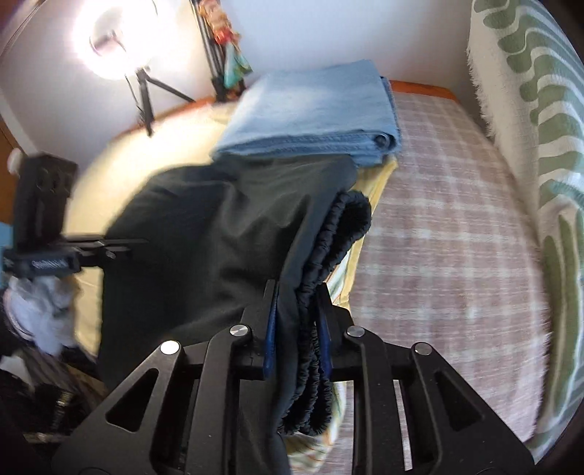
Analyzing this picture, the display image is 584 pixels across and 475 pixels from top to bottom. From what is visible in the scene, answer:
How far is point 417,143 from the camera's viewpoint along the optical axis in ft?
0.868

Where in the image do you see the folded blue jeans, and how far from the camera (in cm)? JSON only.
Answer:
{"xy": [314, 109], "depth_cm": 27.5}

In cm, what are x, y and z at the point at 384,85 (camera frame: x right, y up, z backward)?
(14.2, 22.5, -27.3)

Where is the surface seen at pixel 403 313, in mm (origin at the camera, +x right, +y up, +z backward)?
(92, -67, -163)

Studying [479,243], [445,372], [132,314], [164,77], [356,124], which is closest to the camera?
[445,372]

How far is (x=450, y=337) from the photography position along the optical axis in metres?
0.141

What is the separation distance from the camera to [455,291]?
0.159 m

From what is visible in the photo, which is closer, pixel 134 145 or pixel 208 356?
pixel 208 356

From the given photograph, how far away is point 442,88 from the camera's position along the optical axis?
0.365 meters

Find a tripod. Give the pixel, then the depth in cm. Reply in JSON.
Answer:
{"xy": [145, 96], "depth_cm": 42.2}

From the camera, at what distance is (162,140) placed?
0.424 metres

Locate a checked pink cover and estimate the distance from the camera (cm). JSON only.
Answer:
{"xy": [445, 234], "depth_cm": 19.0}

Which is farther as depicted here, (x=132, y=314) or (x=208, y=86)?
(x=208, y=86)

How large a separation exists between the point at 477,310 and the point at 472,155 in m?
0.225

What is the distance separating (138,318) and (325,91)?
370 millimetres

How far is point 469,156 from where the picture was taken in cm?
23.5

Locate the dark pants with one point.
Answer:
[204, 234]

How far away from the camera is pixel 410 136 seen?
274 millimetres

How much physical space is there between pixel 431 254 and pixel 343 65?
1.191ft

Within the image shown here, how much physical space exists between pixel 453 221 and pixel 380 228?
0.087 metres

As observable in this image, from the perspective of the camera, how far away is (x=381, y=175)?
0.771 ft
